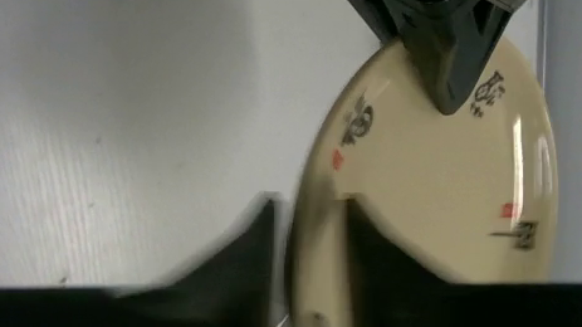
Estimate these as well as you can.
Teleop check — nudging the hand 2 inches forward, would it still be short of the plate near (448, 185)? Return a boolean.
False
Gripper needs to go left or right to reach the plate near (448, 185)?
right
